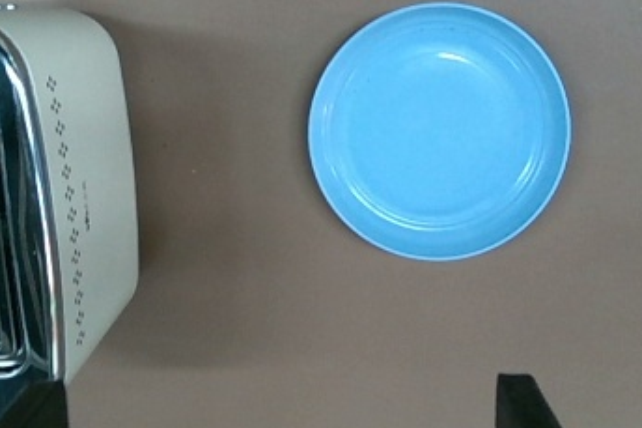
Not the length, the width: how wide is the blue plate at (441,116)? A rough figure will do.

roughly 20 centimetres

